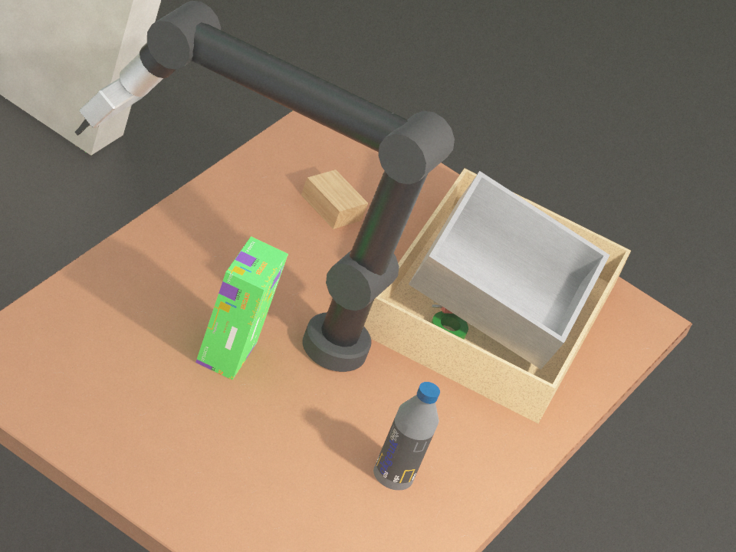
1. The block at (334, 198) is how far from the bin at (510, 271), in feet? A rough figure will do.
About 1 ft apart.
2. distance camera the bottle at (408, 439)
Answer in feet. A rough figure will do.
Looks like 11 ft.
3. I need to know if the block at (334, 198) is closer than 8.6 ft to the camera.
No
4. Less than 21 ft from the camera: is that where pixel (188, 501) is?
Yes
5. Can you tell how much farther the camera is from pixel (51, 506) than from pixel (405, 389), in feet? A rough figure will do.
Looks like 2 ft.
